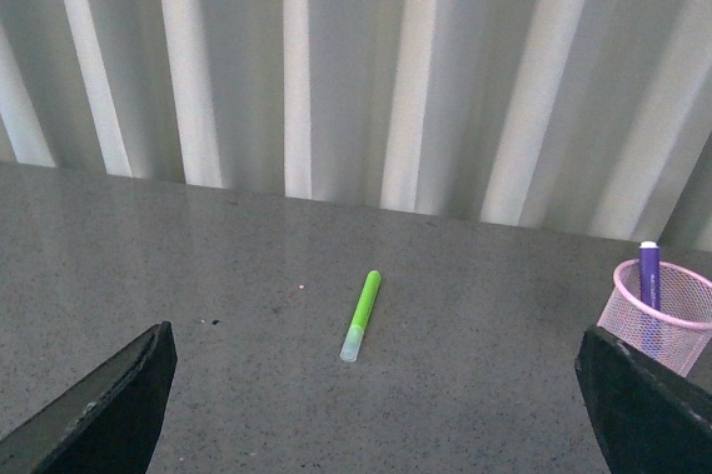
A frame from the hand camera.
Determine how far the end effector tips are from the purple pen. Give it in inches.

17.2 inches

